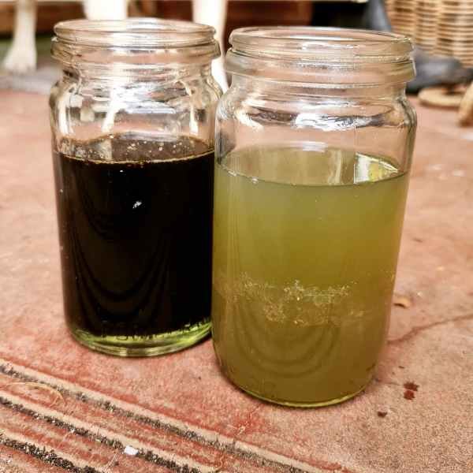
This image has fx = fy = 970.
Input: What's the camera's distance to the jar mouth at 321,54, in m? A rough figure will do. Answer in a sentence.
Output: From the viewpoint of this photo, the jar mouth at 321,54 is 0.33 m away.
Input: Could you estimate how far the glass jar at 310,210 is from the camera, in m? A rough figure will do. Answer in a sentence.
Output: From the viewpoint of this photo, the glass jar at 310,210 is 0.35 m away.
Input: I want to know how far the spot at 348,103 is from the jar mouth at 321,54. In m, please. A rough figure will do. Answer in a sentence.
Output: Measured point to point, the spot at 348,103 and the jar mouth at 321,54 are 0.02 m apart.
